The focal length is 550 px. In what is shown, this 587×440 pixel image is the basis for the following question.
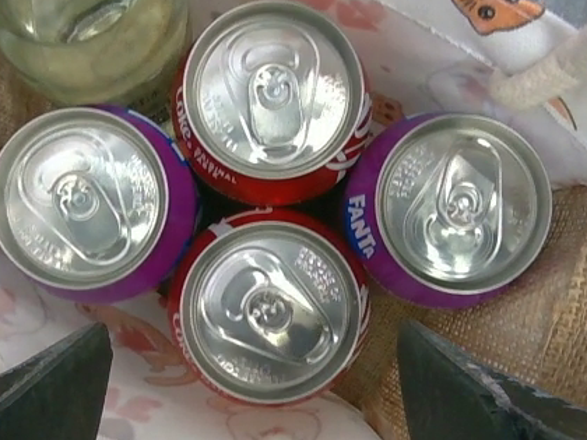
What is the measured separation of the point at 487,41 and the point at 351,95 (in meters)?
0.040

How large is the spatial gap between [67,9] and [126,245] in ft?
0.220

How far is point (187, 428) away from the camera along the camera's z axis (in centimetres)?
16.7

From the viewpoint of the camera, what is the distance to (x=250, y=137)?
16.5 centimetres

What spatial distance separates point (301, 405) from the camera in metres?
0.197

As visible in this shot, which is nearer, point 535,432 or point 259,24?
point 535,432

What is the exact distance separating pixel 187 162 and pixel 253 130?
2.7cm

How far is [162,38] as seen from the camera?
0.560 feet

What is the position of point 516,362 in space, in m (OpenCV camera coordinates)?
(0.068, 0.044, 0.169)

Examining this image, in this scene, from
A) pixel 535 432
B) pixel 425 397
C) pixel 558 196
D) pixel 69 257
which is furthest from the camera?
pixel 558 196

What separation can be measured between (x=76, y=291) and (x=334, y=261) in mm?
78

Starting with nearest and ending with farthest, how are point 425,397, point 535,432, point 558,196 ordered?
1. point 535,432
2. point 425,397
3. point 558,196

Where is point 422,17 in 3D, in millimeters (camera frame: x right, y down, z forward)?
(36, -56, 158)

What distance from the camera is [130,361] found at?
0.672 feet

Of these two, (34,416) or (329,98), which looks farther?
(329,98)

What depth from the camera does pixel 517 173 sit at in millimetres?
169

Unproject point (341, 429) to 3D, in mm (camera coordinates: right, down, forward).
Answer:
(16, 72, 183)

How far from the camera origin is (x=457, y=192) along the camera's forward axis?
16.7 cm

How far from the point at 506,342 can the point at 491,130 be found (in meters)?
0.066

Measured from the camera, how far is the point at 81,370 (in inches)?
4.69

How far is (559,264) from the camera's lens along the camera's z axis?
0.165m

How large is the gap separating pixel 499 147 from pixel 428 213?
29 mm

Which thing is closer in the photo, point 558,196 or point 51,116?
point 51,116
